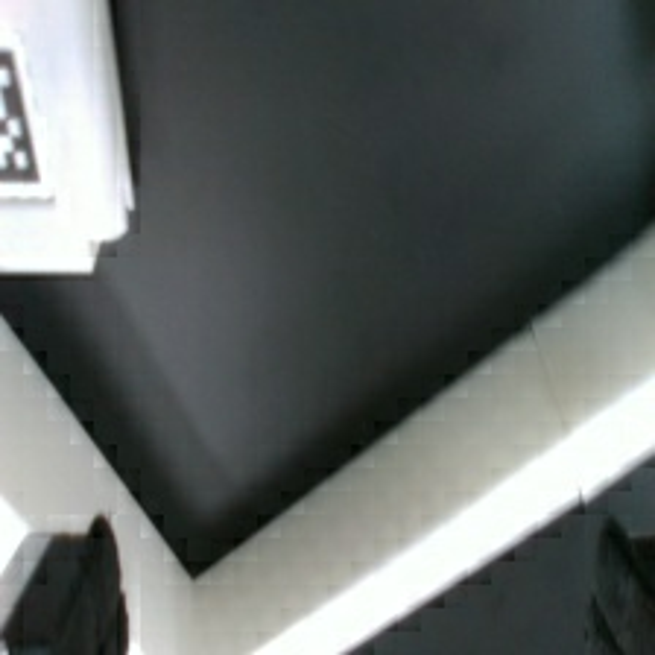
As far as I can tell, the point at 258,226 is 0.148 meters from the camera.
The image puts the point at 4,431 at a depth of 0.142 meters.
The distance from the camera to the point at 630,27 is 0.137 meters.
